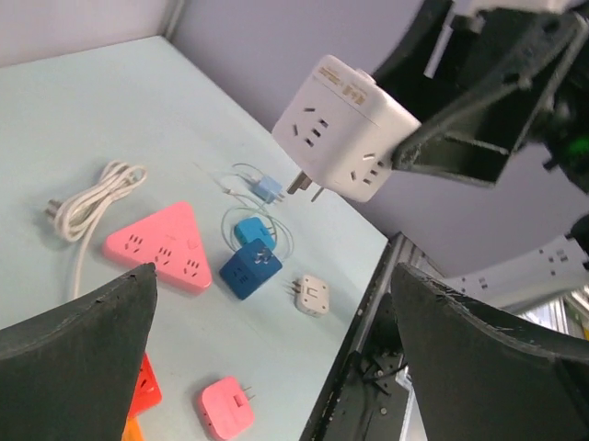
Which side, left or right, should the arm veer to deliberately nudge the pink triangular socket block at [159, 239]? left
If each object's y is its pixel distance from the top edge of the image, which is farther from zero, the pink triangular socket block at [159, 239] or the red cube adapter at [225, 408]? the red cube adapter
